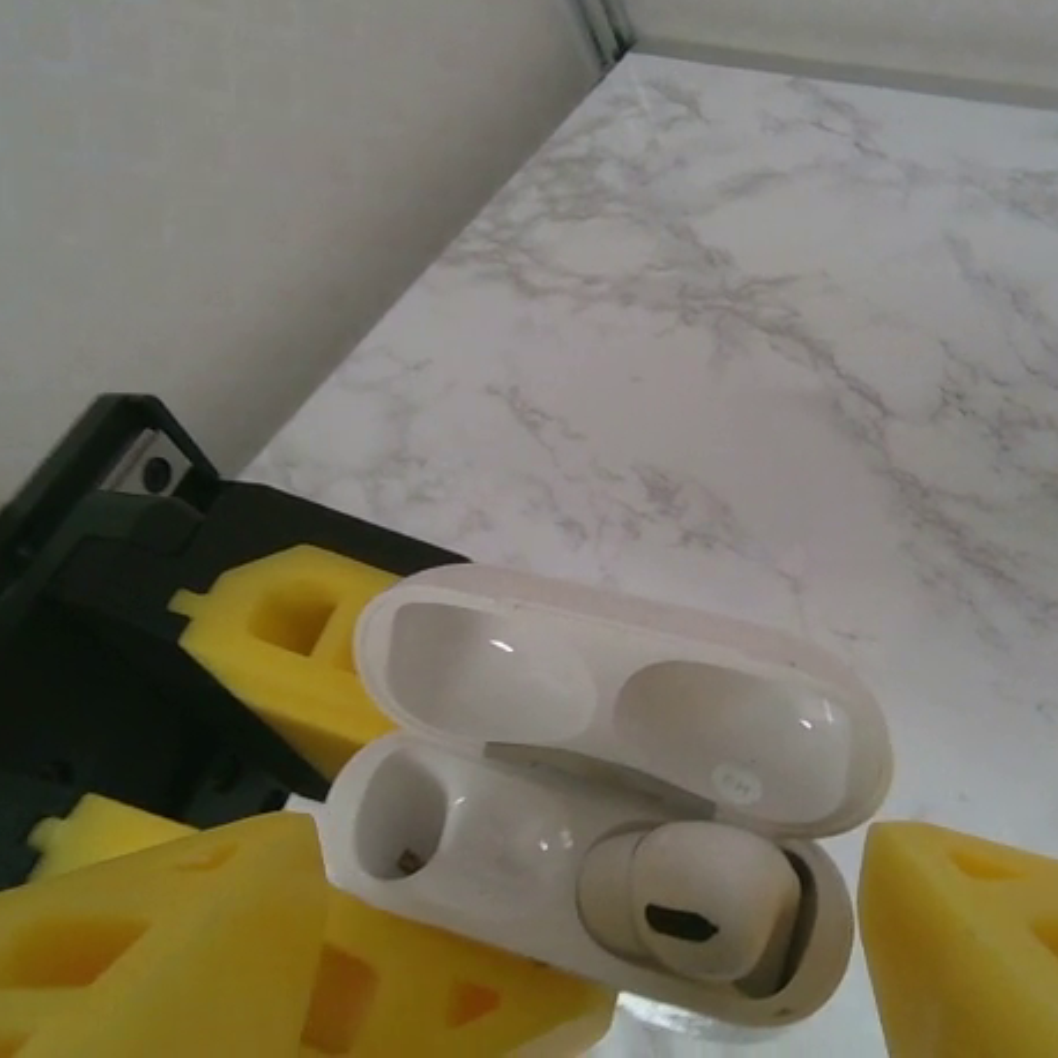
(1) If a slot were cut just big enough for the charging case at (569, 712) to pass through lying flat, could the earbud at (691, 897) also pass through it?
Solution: yes
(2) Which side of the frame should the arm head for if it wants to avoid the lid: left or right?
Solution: left
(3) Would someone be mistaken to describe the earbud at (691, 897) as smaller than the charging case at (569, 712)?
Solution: no
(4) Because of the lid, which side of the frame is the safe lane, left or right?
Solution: left
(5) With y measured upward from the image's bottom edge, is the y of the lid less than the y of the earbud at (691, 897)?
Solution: no
